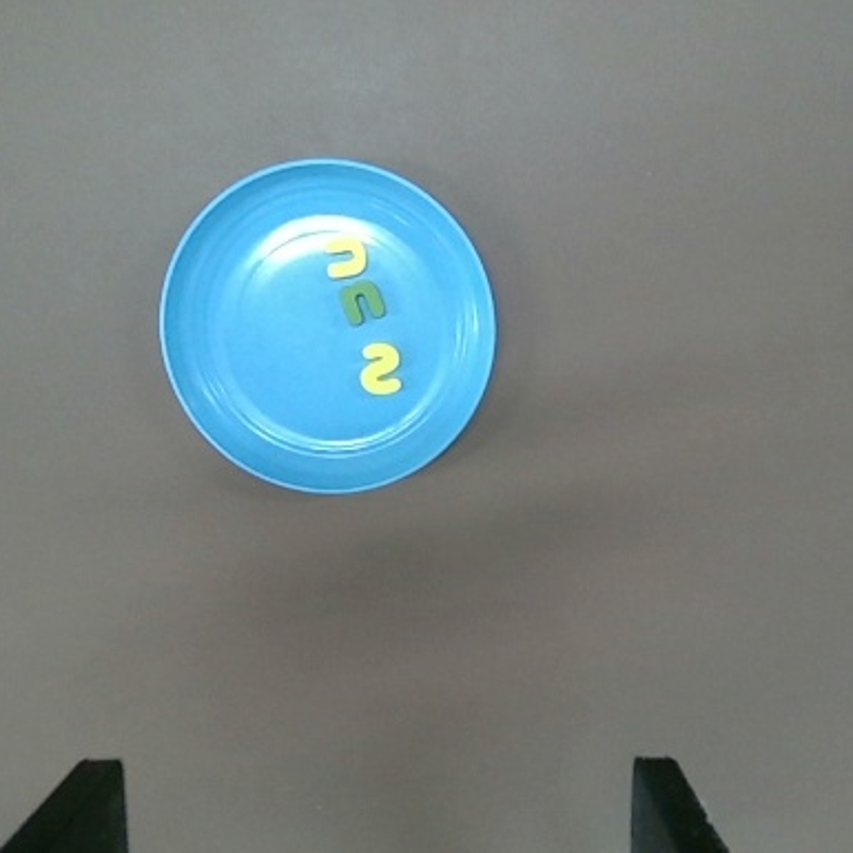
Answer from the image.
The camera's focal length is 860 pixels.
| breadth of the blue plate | 19.7 centimetres |
